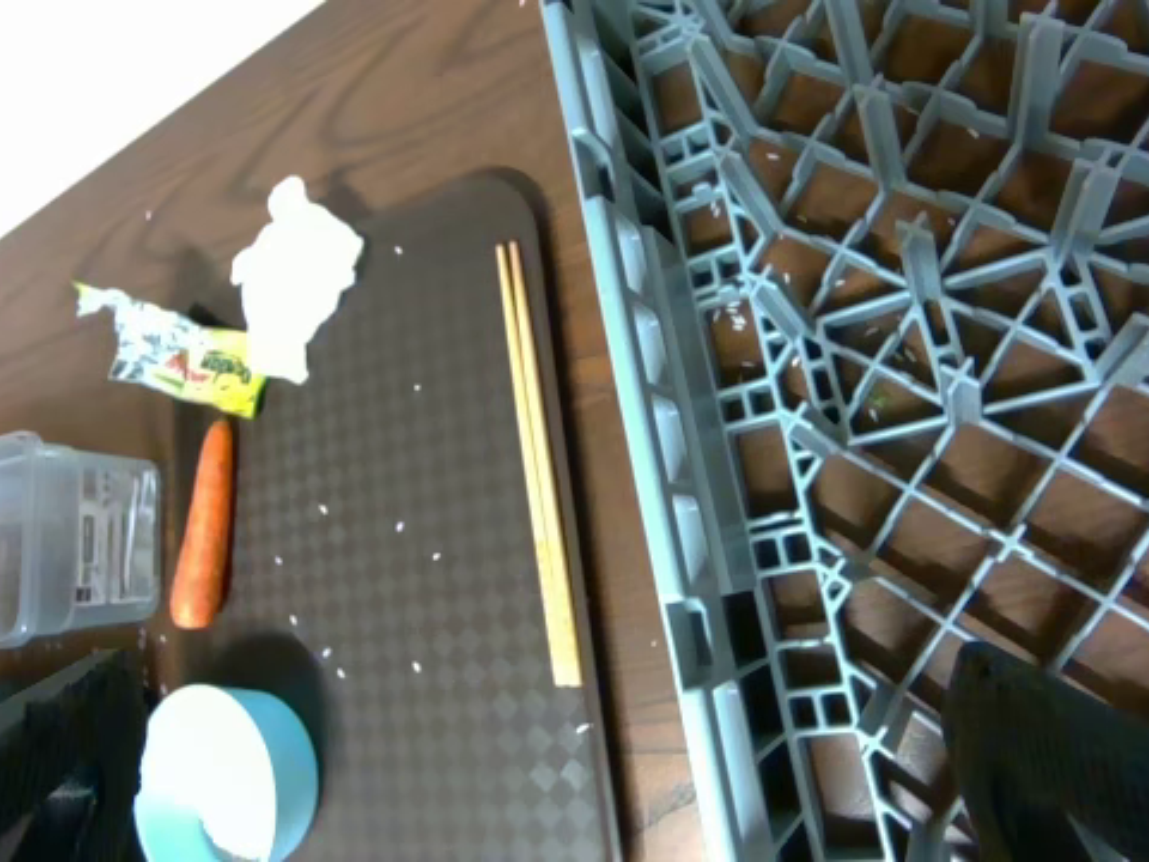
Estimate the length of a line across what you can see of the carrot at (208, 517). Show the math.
Real span ≈ 13.6 cm
Edge pixels: (191, 627), (224, 419)
Span in pixels = √((224 − 191)² + (627 − 419)²) = 211 px
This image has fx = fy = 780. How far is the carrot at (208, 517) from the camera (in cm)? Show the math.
Distance = focal length × real span ÷ span in pixels = 780 × 13.6 ÷ 211 = 50.3 cm
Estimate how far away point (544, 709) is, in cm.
39.3
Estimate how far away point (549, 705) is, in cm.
39.2
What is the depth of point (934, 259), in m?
0.278
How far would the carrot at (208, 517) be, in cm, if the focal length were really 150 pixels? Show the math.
Distance = focal length × real span ÷ span in pixels = 150 × 13.6 ÷ 211 = 9.7 cm
